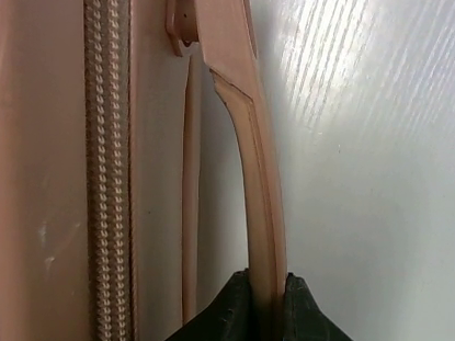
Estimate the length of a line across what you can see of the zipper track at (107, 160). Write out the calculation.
Actual span ≈ 1.1 cm
Endpoints: (87, 161), (129, 160)
Apparent span = √((129 − 87)² + (161 − 160)²) = 42 px
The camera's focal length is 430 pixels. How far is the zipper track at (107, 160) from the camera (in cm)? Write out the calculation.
Distance = focal length × actual span / apparent span = 430 × 1.1 / 42 = 11.3 cm
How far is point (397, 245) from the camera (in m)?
0.199
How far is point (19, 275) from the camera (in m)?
0.102
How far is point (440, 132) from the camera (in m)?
0.186
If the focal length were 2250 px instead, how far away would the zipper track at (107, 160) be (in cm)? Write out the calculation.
Distance = focal length × actual span / apparent span = 2250 × 1.1 / 42 = 58.9 cm
